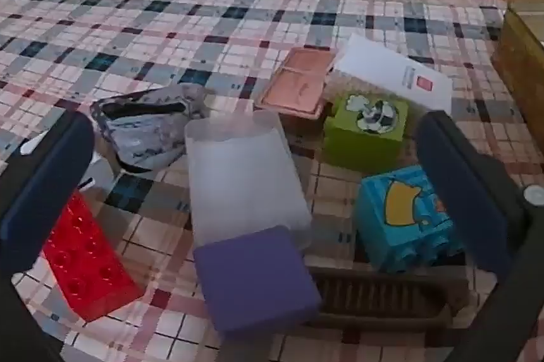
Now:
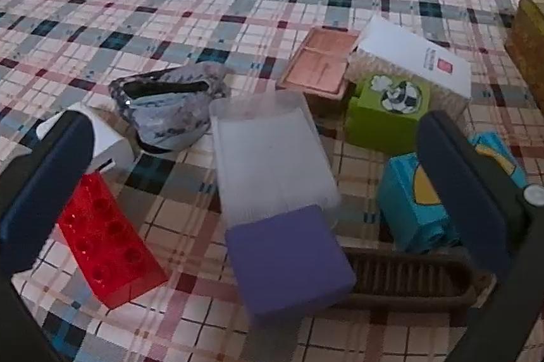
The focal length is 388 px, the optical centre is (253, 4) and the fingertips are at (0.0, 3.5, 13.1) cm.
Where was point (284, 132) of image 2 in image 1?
[259, 152]
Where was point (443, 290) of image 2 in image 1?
[416, 310]
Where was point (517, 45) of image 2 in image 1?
[503, 59]
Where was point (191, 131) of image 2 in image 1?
[169, 151]
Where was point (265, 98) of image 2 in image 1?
[242, 119]
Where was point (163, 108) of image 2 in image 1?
[141, 129]
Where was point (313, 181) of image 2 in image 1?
[286, 201]
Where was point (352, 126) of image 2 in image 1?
[329, 146]
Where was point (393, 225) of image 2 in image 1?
[368, 245]
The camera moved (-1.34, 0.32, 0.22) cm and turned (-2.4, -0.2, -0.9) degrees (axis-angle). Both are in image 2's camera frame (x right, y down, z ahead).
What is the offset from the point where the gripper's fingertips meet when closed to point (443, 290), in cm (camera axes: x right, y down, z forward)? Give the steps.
Same point in image 1: (416, 310)
Lens distortion: too large to triangulate
Depth ≈ 11.2 cm
Right of the camera ≈ 7.8 cm
Down from the camera ≈ 11.7 cm
From the fingertips = (right, down, depth) - fingertips = (7.8, 11.7, 11.2) - (0.0, 3.5, 13.1) = (7.8, 8.2, -1.9) cm
Between the fingers? no
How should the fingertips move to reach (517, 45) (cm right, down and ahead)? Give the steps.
Same point in image 1: (503, 59)
Lens distortion: too large to triangulate
Depth ≈ 25.4 cm
Right of the camera ≈ 21.0 cm
Down from the camera ≈ 3.3 cm
From the fingertips = (right, down, depth) - fingertips = (21.0, 3.3, 25.4) - (0.0, 3.5, 13.1) = (21.0, -0.2, 12.3) cm
Between the fingers? no
